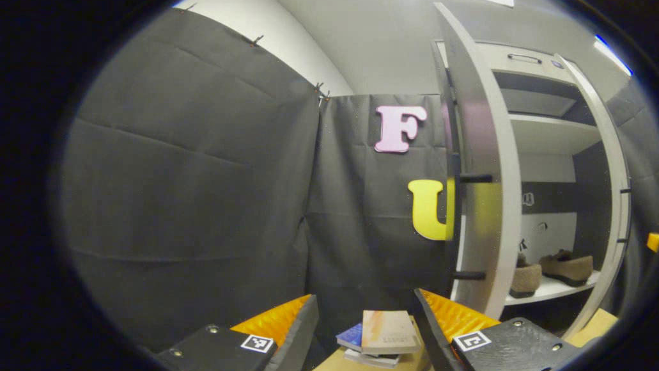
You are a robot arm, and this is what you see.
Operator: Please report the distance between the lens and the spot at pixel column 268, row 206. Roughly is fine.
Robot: About 37 cm
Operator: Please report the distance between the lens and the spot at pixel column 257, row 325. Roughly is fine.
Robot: About 8 cm
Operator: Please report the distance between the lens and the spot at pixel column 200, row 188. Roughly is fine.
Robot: About 27 cm
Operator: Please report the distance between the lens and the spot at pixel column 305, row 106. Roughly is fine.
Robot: About 44 cm
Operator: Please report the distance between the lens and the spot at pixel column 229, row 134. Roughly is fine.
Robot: About 30 cm
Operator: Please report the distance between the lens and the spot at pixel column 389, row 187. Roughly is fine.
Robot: About 39 cm
